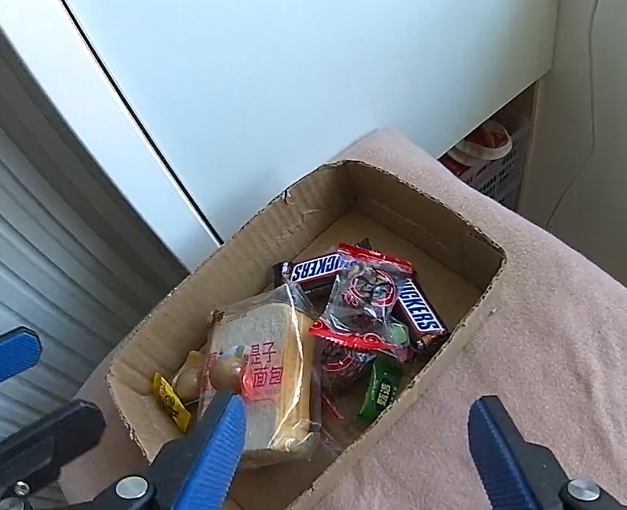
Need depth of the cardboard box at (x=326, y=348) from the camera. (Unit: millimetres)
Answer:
287 millimetres
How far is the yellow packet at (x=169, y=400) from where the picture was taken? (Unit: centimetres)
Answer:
30.9 centimetres
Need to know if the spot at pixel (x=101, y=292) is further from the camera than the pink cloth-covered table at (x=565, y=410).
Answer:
Yes
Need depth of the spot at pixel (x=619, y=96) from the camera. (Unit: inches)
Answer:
20.7 inches
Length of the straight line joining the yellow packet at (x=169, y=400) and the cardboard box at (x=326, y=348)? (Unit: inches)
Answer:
5.1 inches
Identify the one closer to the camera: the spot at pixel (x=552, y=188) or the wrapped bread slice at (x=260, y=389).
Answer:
The wrapped bread slice at (x=260, y=389)
